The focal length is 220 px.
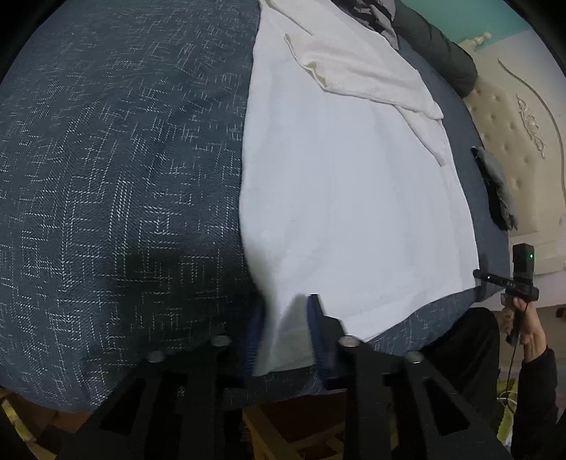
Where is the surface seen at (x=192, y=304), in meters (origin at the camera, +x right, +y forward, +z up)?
(-0.052, 0.112, -0.035)

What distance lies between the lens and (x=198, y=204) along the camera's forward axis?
0.402 ft

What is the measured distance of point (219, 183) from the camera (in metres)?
0.131

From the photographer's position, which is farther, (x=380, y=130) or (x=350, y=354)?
(x=380, y=130)

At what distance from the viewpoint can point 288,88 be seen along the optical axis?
0.180 metres

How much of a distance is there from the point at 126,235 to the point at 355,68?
0.364 meters

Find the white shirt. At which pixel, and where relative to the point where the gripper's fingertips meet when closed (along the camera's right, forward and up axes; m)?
[346,198], offset (0.055, 0.053, 0.072)

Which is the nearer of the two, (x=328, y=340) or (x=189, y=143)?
(x=328, y=340)

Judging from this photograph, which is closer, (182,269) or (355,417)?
(355,417)

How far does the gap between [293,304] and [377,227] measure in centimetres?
11.4

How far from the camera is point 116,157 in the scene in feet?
0.317

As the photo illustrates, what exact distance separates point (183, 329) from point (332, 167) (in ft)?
0.558

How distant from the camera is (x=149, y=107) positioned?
0.362 ft

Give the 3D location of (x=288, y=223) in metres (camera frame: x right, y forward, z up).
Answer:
(0.003, 0.148, 0.012)

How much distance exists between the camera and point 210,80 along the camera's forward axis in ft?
0.461

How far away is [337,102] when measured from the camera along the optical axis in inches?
8.25

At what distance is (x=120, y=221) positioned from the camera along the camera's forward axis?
9.7 cm

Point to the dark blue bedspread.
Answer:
[117,184]

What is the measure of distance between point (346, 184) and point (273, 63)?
155 millimetres
